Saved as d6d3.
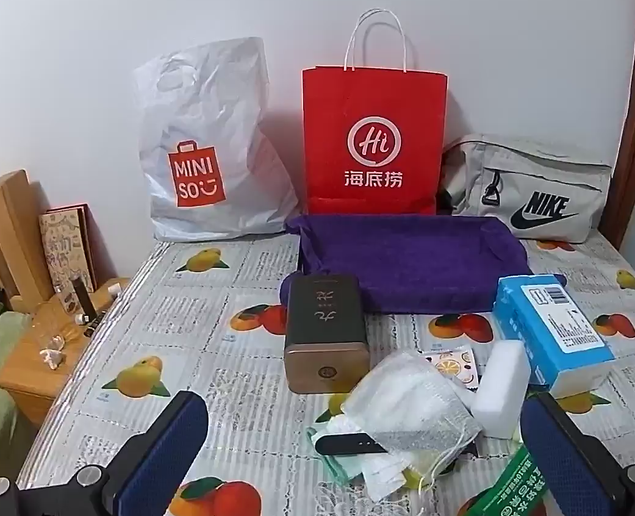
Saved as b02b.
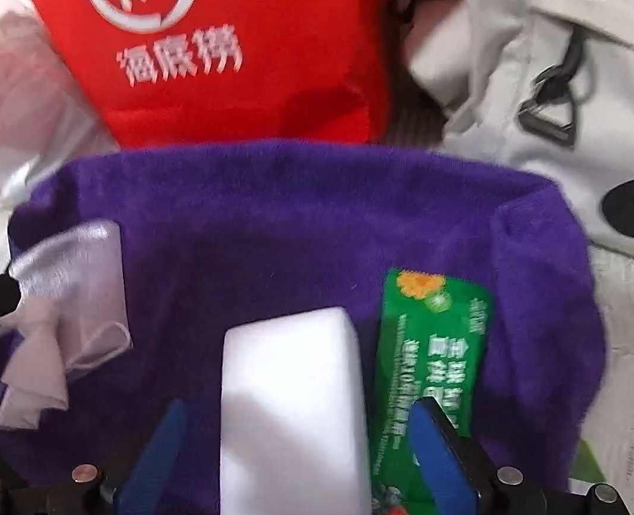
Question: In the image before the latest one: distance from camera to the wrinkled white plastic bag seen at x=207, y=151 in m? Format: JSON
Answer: {"answer_m": 0.515}

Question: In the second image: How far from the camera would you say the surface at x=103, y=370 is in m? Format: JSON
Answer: {"answer_m": 0.166}

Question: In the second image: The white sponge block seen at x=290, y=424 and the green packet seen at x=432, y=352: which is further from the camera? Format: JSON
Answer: {"answer": "green packet"}

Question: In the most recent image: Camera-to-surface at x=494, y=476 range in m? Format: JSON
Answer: {"answer_m": 0.065}

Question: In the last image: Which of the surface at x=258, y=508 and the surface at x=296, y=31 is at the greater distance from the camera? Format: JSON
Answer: {"answer": "surface at x=296, y=31"}

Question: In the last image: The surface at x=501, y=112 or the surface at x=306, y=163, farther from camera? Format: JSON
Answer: {"answer": "surface at x=306, y=163"}

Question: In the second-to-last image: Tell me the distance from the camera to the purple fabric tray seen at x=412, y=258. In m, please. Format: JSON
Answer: {"answer_m": 0.560}

